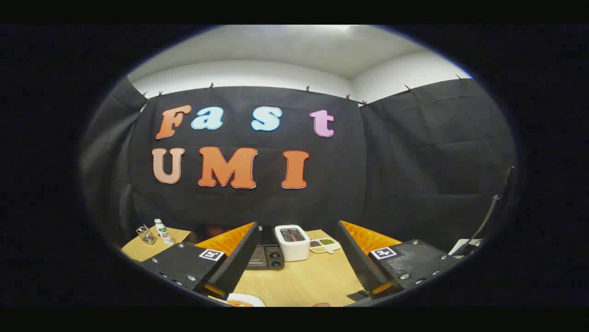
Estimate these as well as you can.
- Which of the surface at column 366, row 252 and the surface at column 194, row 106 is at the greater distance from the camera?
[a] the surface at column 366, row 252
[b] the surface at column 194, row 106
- b
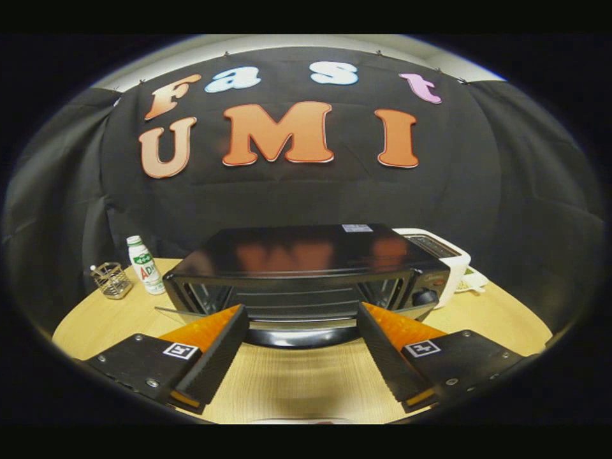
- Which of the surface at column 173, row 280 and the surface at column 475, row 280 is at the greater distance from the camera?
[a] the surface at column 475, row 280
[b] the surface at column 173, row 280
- a
